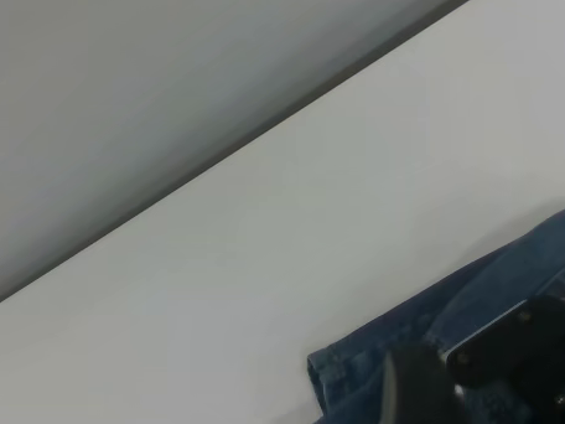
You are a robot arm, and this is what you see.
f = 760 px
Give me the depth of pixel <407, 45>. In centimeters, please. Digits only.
61.9
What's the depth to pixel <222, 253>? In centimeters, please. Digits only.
57.3
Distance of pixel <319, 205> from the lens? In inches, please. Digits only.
22.4
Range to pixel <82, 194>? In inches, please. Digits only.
23.3
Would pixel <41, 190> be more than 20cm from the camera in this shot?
Yes
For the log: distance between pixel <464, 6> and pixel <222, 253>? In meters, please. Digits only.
0.279
